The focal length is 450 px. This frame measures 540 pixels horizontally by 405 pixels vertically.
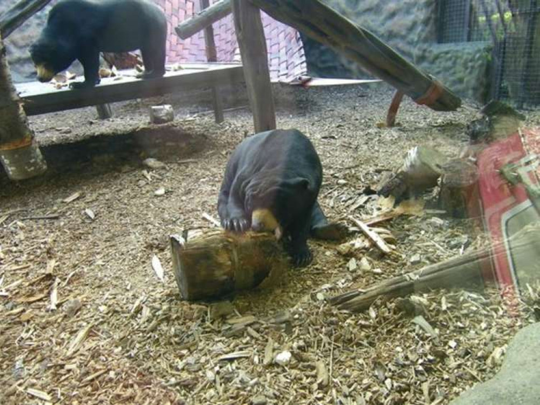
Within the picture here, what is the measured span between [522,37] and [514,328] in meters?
5.74

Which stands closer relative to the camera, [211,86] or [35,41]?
[35,41]

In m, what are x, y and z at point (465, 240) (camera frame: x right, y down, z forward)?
(1.31, 0.25, 3.05)

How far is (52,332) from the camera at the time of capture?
2572 mm

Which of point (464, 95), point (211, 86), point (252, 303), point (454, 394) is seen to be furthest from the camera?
point (464, 95)

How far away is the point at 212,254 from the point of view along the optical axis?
2.52 meters

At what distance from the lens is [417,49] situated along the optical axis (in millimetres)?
8517

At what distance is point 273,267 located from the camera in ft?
9.08

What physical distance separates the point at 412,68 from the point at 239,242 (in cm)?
315

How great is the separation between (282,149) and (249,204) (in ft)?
1.57

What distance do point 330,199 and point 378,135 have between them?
2.26 metres

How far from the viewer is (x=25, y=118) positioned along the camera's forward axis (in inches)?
143

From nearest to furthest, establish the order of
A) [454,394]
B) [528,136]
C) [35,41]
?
[454,394], [528,136], [35,41]

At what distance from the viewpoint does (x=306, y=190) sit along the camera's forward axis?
2863 mm

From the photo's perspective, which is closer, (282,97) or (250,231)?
(250,231)

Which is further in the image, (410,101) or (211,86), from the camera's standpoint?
(410,101)

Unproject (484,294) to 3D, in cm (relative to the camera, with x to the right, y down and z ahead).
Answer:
(118, 51, 249)

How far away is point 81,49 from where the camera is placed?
5.41 metres

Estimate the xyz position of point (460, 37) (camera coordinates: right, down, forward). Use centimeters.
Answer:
(326, -282, 778)

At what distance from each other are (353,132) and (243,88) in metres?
3.42

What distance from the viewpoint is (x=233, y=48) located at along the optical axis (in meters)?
9.34

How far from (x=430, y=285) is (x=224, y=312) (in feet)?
3.83

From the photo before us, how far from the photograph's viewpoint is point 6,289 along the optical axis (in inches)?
119
